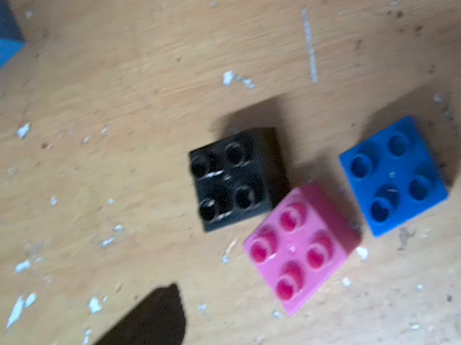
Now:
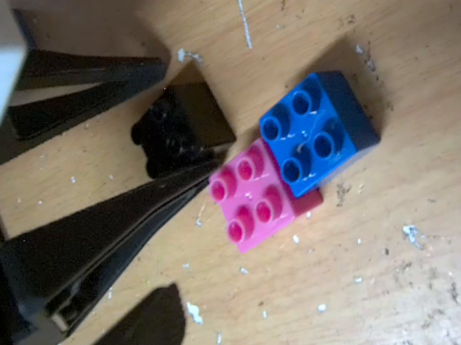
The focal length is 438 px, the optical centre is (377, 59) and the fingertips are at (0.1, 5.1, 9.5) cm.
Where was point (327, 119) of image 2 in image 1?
[420, 163]
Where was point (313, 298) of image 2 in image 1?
out of view
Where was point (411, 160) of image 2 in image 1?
out of view
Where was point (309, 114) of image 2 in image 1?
[404, 156]
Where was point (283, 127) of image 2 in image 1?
[372, 166]
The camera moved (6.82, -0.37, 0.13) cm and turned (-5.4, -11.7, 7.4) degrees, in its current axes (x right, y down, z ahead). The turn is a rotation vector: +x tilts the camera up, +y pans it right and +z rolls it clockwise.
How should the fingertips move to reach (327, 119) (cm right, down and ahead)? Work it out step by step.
Same point in image 1: (420, 163)
Lens distortion: small
Without the rotation = (420, 163) rotated by (5.4, 11.7, -7.4) degrees = (523, 111)
Parallax in x = 523 - 327 = 196 px
Pixels from centre = 523 - 377 = 146 px
Depth = (focal length · move right - pixels from centre · move ahead) / parallax = (438 · 6.82 - 146 · 0.13) / 196 = (2987.16 - 18.98) / 196 = 2968.18 / 196 = 15.1 cm
Right of the camera = (x - centre x) · depth / focal length = (327 - 377) · 15.1 / 438 = -1.7 cm
Down from the camera = (y - centre y) · depth / focal length = (119 - 59) · 15.1 / 438 = 2.1 cm
From the fingertips = (right, down, depth) - fingertips = (-1.7, 2.1, 15.1) - (0.1, 5.1, 9.5) = (-1.8, -3.0, 5.6) cm
Between the fingers? no
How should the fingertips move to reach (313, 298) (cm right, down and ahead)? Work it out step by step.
Same point in image 1: out of view, so can't triangulate
Depth ≈ 17.7 cm
Right of the camera ≈ -2.6 cm
Down from the camera ≈ 9.0 cm
From the fingertips = (right, down, depth) - fingertips = (-2.6, 9.0, 17.7) - (0.1, 5.1, 9.5) = (-2.7, 3.9, 8.2) cm
Between the fingers? no
